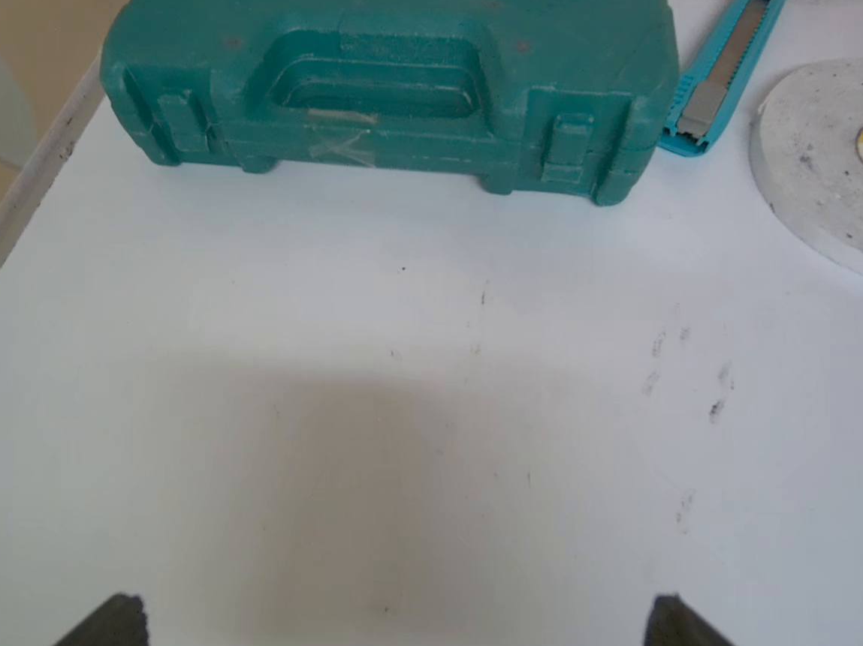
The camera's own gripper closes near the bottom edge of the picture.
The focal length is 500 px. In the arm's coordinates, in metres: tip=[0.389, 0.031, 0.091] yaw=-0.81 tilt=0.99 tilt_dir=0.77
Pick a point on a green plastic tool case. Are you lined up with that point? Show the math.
Green plastic tool case: at (390, 37)
Going straight down, the gripper lands at: (400, 630)
Error right in the picture ~ -0.002 m
Error up in the picture ~ 0.210 m
Picture right, in the arm's axes = (cos(yaw), sin(yaw)) = (cos(-0.81), sin(-0.81)) = (0.689, -0.724)
Picture up, in the arm's axes = (-sin(yaw), cos(yaw)) = (0.724, 0.689)
Move = error right * picture right + error up * picture up = -0.002 * (0.689, -0.724) + 0.210 * (0.724, 0.689) = (0.151, 0.146) m
Target = tip + move = (0.389, 0.031) + (0.151, 0.146) = (0.540, 0.177) m
Length of the move = sqrt(0.151**2 + 0.146**2) = 0.210 m
Lined up (within 0.02 m)? 0.210 >= 0.02, so no
